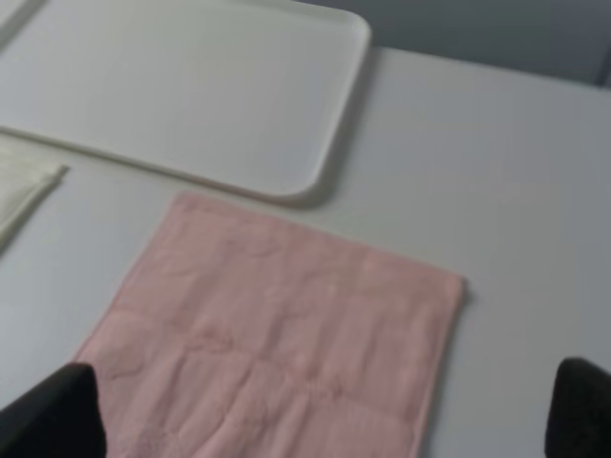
Q1. Tell me the distance from the viewpoint to point (91, 114).
A1. ~530 millimeters

Q2. Range to point (592, 326)?
A2. ~425 millimeters

Q3. How much distance lies between point (91, 114) and point (592, 326), point to point?
A3. ~451 millimeters

Q4. What's the length of the vector from point (564, 263) to point (227, 218)?
A4. ~265 millimeters

Q5. closer to camera: point (139, 361) or point (227, 218)?
A5. point (139, 361)

Q6. Depth reading at point (564, 263)?
A6. ~452 millimeters

Q7. Give me the range from the camera to point (111, 303).
A7. ~429 millimeters

